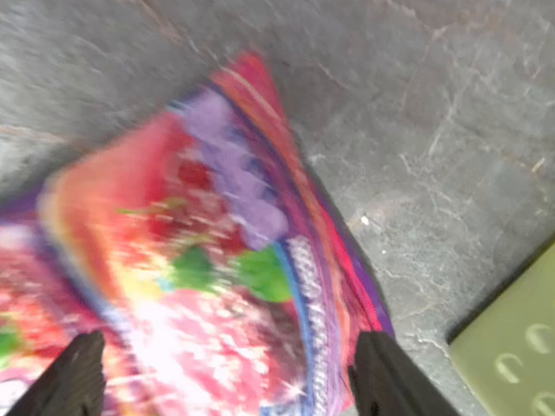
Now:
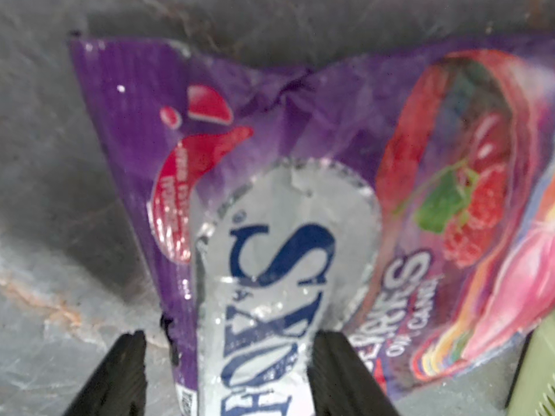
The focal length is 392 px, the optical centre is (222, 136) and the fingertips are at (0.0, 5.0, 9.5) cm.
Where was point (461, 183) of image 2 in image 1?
out of view
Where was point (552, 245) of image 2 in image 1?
[176, 324]
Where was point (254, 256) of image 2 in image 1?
out of view
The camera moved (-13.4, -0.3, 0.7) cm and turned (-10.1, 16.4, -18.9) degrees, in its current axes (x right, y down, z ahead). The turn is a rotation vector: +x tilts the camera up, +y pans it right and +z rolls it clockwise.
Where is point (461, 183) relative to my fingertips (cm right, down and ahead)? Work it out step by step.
In image 1: out of view, so can't triangulate
Estimated depth ≈ 7.7 cm
Right of the camera = (x - centre x) * depth / focal length = (461 - 222) * 7.7 / 392 = 4.7 cm
Down from the camera = (y - centre y) * depth / focal length = (183 - 136) * 7.7 / 392 = 0.9 cm
From the fingertips = (right, down, depth) - fingertips = (4.7, 0.9, 7.7) - (0.0, 5.0, 9.5) = (4.7, -4.1, -1.8) cm
Between the fingers? no
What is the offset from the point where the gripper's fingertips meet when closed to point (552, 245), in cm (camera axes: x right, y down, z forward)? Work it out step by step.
In image 1: (176, 324)
Lens distortion: small
With the camera's turn undone = (176, 324) rotated by (10.1, -16.4, 18.9) degrees = (12, 215)
Disparity in x = 12 - 552 = -540 px
Pixels from centre = 12 - 222 = -210 px
Depth = (focal length * move right - pixels from centre * move ahead) / disparity = (392 * (-13.4) - (-210) * 0.7) / (-540) = (-5252.8 - (-147)) / (-540) = -5105.8 / (-540) = 9.5 cm
Right of the camera = (x - centre x) * depth / focal length = (552 - 222) * 9.5 / 392 = 8.0 cm
Down from the camera = (y - centre y) * depth / focal length = (245 - 136) * 9.5 / 392 = 2.6 cm
From the fingertips = (right, down, depth) - fingertips = (8.0, 2.6, 9.5) - (0.0, 5.0, 9.5) = (8.0, -2.4, 0.0) cm
Between the fingers? no
